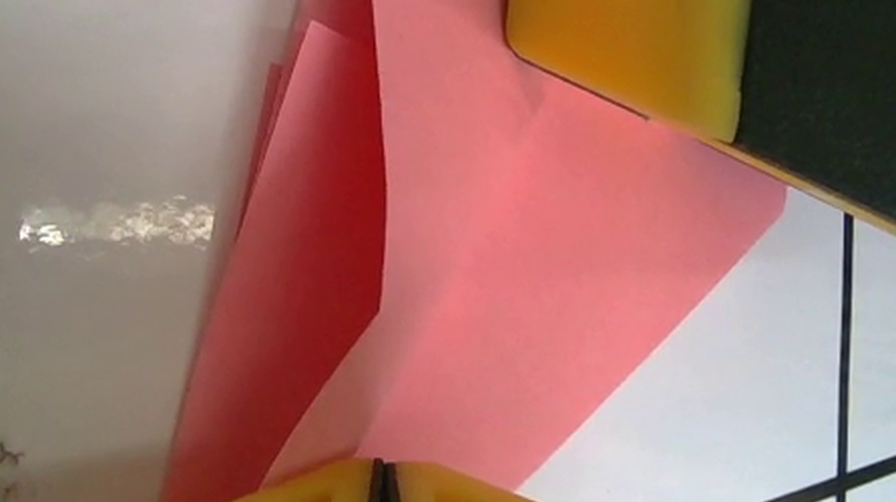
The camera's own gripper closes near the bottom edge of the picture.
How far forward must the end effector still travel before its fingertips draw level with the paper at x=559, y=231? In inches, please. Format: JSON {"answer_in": 1.4}
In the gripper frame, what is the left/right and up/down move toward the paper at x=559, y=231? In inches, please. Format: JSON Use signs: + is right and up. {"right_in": 1.0, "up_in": 0.6}
